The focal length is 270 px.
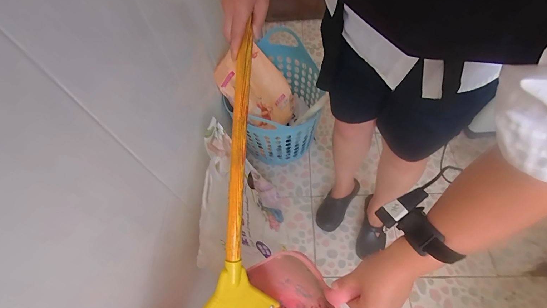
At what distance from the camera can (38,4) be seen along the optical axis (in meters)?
0.352

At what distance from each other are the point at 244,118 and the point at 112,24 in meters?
0.312

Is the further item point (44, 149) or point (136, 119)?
point (136, 119)

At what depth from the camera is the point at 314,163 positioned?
1.189 metres

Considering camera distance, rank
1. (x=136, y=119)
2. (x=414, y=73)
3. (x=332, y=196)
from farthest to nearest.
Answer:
(x=332, y=196) > (x=136, y=119) > (x=414, y=73)

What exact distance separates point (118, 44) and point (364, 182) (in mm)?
956

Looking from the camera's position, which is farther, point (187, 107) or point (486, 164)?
point (187, 107)

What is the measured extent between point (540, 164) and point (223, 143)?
2.200ft

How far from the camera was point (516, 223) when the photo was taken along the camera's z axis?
27.0cm

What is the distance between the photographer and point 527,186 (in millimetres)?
263

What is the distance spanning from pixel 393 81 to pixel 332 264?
0.673 m

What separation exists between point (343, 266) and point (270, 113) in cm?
61.1

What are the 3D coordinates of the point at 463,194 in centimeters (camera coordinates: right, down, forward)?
(22.3, 4.8, 30.7)

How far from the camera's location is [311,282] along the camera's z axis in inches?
22.57

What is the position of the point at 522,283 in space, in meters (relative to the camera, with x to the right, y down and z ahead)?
(0.889, 0.461, 0.917)

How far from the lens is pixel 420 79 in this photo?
1.466ft

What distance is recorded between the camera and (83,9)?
44.2cm

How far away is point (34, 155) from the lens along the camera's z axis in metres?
0.382

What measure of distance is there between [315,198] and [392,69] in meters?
0.702

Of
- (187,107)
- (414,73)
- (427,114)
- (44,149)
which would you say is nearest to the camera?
(44,149)

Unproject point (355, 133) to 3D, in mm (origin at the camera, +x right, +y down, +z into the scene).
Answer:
(236, -58, 766)

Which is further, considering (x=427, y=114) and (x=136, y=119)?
(x=136, y=119)

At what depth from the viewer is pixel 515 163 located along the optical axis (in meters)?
0.247
